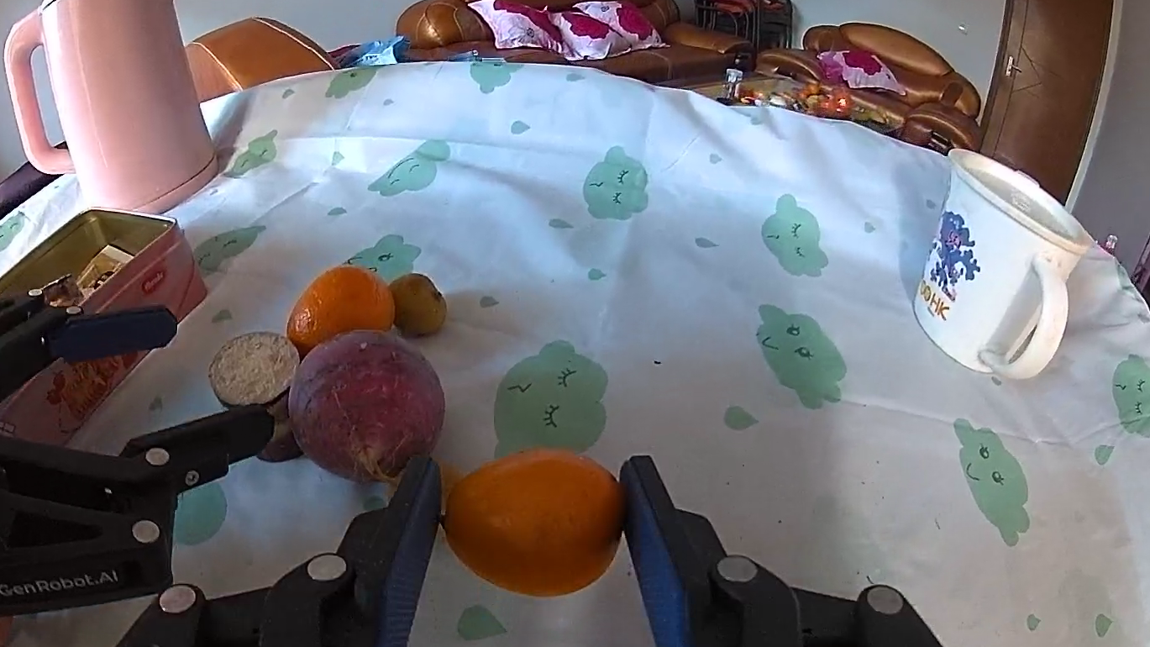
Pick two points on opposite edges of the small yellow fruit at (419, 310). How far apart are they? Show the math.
True size ≈ 2.7 cm
Endpoints: (415, 273), (423, 335)
Apparent size = √((423 - 415)² + (335 - 273)²) = 63 px
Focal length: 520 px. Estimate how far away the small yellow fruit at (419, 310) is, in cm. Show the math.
Distance = focal length · true size / apparent size = 520 · 2.7 / 63 = 22.3 cm
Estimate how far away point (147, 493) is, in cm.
10.0
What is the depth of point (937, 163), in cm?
27.4
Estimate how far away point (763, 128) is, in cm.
30.8
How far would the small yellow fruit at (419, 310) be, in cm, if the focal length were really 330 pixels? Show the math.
Distance = focal length · true size / apparent size = 330 · 2.7 / 63 = 14.1 cm
